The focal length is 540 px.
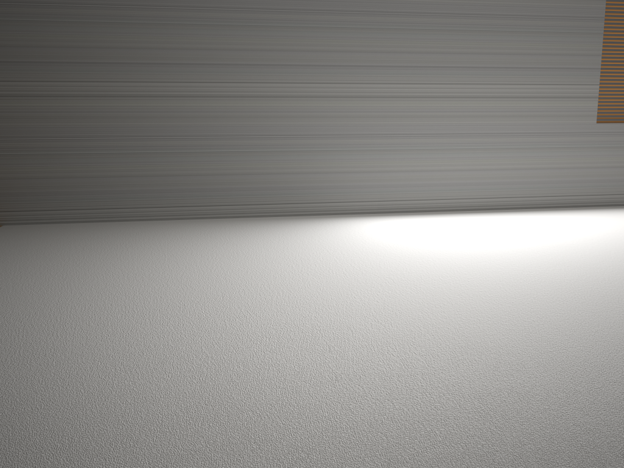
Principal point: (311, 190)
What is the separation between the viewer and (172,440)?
130cm

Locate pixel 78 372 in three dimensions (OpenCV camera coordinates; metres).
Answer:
(-0.71, 0.55, 1.63)

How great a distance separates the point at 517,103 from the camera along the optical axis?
409cm

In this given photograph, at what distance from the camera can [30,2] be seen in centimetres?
349

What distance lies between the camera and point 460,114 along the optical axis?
4039mm

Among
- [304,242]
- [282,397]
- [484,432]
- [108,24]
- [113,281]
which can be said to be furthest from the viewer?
[108,24]

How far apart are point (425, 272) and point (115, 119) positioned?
7.68ft

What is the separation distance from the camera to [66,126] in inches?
143

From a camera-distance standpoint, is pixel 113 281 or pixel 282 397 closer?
pixel 282 397

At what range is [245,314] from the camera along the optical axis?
2089 millimetres

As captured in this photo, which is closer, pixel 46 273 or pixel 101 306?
pixel 101 306

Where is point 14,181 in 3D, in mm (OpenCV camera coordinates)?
(-2005, -65, 3635)

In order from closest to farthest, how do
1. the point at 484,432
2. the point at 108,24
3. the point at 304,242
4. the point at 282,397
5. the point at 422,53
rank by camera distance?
the point at 484,432, the point at 282,397, the point at 304,242, the point at 108,24, the point at 422,53

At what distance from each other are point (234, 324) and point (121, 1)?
255 cm

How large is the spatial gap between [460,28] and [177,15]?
2.02m

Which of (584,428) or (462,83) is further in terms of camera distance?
(462,83)

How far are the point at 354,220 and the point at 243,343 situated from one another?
6.79 ft

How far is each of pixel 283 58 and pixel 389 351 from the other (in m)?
2.53

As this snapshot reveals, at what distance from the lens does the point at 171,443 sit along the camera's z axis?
50.6 inches

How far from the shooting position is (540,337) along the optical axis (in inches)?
73.9

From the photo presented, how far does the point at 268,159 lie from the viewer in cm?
387

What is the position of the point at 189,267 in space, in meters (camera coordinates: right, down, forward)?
(-0.61, 0.38, 2.69)

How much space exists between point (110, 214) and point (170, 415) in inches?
103
